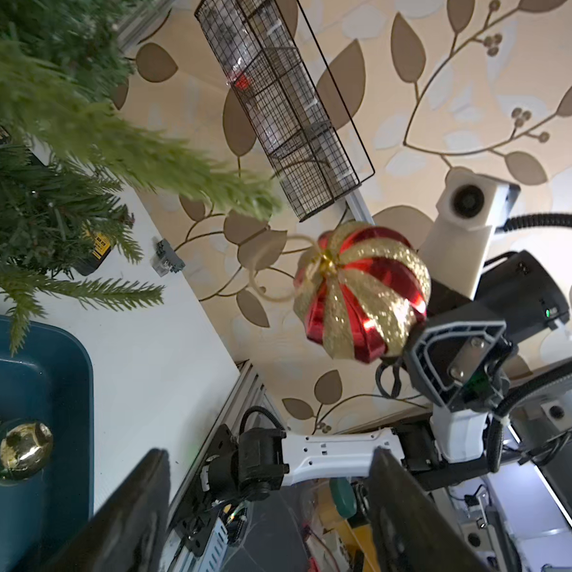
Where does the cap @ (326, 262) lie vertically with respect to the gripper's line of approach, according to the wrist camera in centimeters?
Just 2.2 centimeters up.
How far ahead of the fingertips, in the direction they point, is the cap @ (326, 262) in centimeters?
About 9.0 centimeters, forward only.
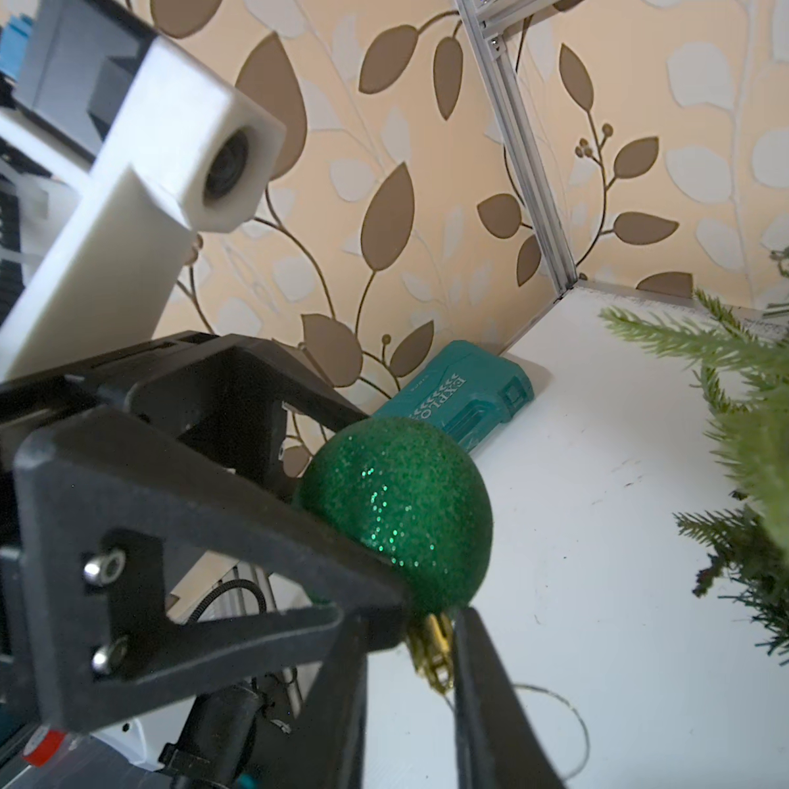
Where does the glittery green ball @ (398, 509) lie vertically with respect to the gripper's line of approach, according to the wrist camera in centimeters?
Just 1.0 centimeters up.
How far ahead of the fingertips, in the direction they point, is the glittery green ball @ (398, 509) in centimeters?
About 2.8 centimeters, forward only.
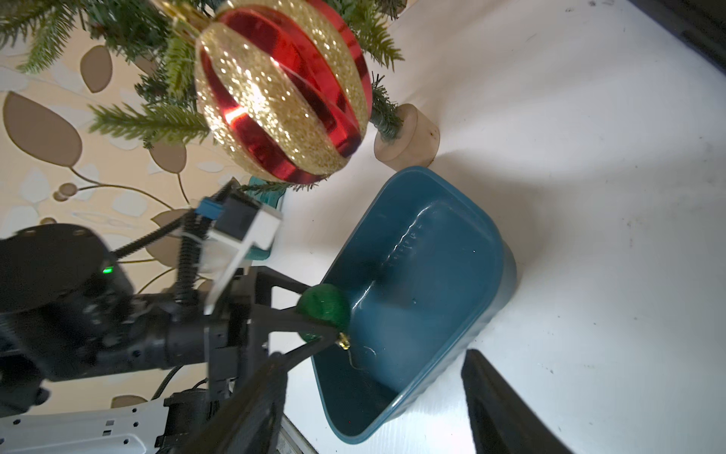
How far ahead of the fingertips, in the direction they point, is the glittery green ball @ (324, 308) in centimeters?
About 14.1 centimeters, forward only.
